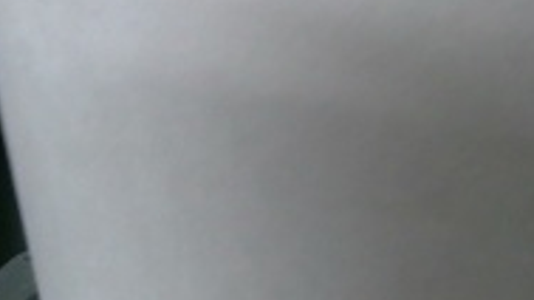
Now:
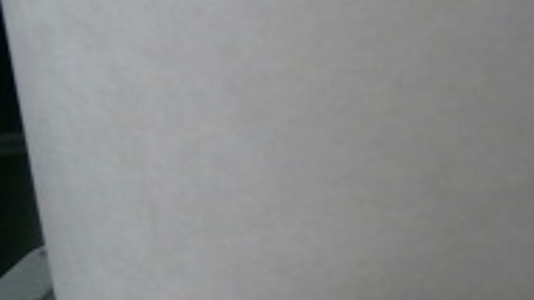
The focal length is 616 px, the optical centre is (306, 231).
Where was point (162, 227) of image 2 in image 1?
moved
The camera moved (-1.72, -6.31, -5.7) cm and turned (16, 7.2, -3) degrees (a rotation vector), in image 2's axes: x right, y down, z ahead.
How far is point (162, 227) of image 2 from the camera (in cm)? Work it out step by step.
Match in image 1: it moved, so can't triangulate
Depth by eye ~ 4.9 cm
